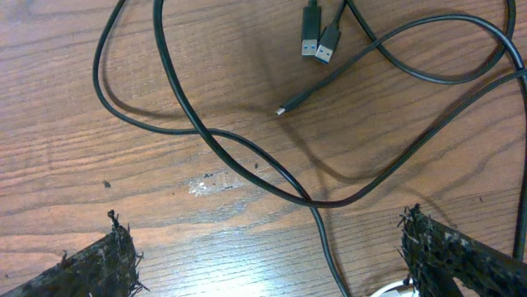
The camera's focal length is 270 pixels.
Could you tell me the side and height adjustment to line the gripper up with the USB plug seen at (310, 36)?
1: left by 4 centimetres, up by 6 centimetres
2: right by 4 centimetres, up by 6 centimetres
3: left by 4 centimetres, down by 6 centimetres
4: right by 4 centimetres, down by 6 centimetres
Answer: 2
Compute the distance along the gripper's forward axis from the finger tips to the USB plug seen at (310, 36).
1: 10 centimetres
2: 17 centimetres
Answer: 2
